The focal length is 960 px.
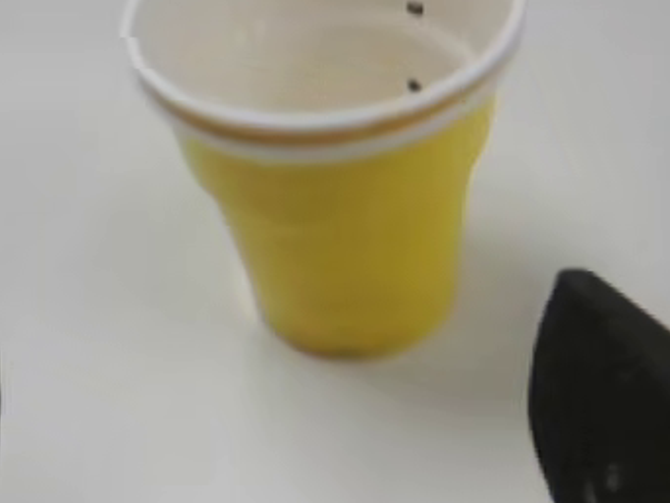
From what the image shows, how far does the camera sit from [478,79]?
15.7 centimetres

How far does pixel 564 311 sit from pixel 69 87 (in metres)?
0.205

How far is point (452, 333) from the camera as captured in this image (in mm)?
216

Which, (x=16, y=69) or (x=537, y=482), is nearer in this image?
(x=537, y=482)

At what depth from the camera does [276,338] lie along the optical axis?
0.717 ft

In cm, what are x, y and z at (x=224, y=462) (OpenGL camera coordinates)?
(-2.2, -4.3, -20.0)

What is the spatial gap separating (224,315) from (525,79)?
0.357 ft

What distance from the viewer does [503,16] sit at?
0.171 meters

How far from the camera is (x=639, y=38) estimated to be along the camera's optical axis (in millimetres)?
274

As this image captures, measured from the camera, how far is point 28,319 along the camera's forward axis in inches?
8.96

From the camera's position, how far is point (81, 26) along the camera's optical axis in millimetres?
302

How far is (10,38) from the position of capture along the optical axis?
0.301 meters

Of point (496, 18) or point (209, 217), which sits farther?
point (209, 217)

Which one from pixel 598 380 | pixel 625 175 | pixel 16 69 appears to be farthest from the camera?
pixel 16 69

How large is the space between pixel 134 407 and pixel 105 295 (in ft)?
0.107

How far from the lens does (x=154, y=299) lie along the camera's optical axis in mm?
228

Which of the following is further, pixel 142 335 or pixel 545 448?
pixel 142 335

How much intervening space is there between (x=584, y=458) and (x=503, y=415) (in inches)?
3.57

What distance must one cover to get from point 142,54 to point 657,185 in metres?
0.136

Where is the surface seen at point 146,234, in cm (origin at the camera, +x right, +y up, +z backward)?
(-4.8, 0.4, -24.2)

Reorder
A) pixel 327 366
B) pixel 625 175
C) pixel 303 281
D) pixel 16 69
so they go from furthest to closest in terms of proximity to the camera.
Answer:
pixel 16 69 → pixel 625 175 → pixel 327 366 → pixel 303 281

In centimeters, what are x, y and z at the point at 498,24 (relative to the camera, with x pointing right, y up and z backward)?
(2.9, 4.1, -17.3)

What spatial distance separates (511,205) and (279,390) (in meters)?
0.074
